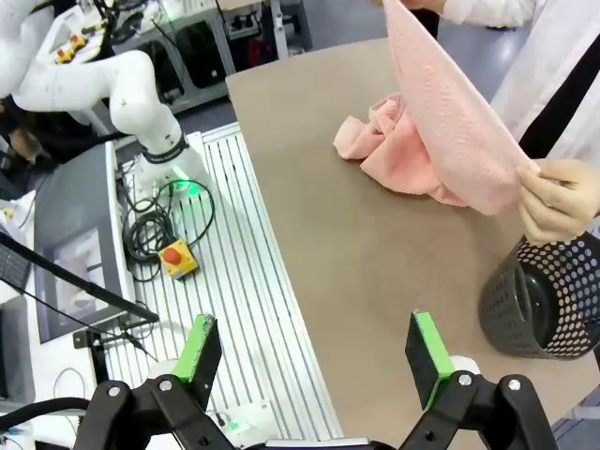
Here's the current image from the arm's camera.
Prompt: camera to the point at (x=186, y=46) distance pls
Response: 176.7 cm

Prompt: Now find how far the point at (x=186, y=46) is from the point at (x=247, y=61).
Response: 52.8 cm

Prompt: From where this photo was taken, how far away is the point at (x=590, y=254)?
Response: 46.0 cm

